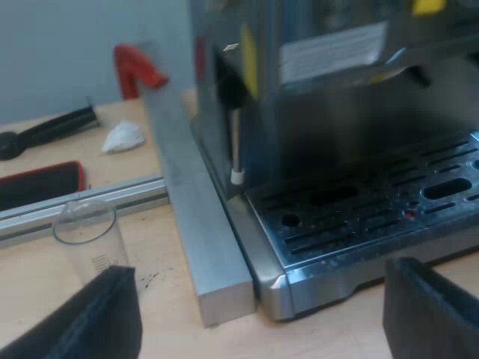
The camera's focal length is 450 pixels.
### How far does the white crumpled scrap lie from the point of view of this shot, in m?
0.643m.

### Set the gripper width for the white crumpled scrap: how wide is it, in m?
0.056m.

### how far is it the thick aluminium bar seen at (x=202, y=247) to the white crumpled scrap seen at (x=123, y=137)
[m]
0.277m.

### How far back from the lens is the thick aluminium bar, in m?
0.436m.

